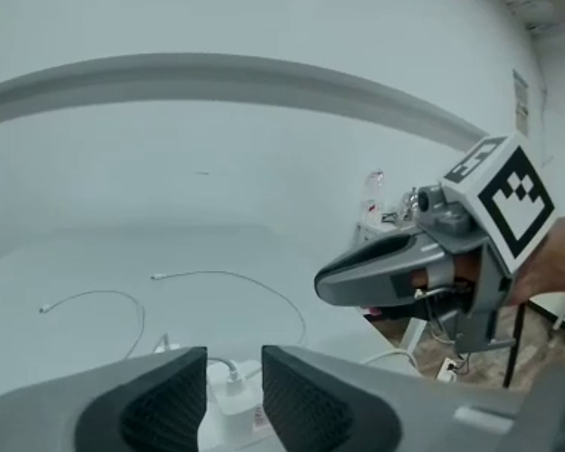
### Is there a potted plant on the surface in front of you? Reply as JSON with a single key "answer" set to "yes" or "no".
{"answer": "no"}

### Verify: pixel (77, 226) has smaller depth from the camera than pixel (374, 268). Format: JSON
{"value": false}

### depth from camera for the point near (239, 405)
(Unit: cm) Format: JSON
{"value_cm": 14}

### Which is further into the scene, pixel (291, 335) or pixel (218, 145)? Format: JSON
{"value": "pixel (218, 145)"}

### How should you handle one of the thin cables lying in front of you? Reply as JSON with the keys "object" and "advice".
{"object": "thin cable", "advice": "Grip it gently near the connector at its end, and lift it slowly without yanking or sharply bending it."}

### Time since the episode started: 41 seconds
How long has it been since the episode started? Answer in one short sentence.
It has been 41 seconds since the episode started.

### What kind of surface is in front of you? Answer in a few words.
A plain white tabletop

